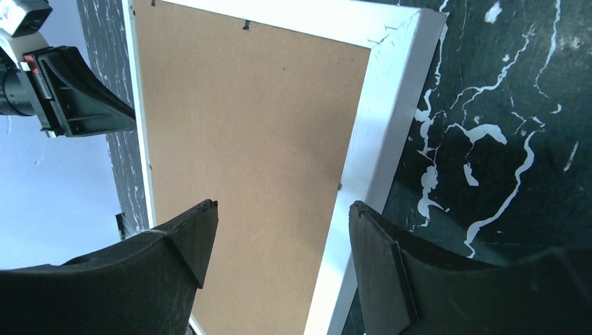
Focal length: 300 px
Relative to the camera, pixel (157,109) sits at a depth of 34.2 cm.
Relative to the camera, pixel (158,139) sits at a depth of 36.5 cm.
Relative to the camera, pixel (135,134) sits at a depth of 48.8 cm.
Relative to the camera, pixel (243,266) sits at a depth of 28.4 cm.
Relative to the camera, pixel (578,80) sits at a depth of 10.6 cm.
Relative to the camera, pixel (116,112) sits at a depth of 38.3 cm.
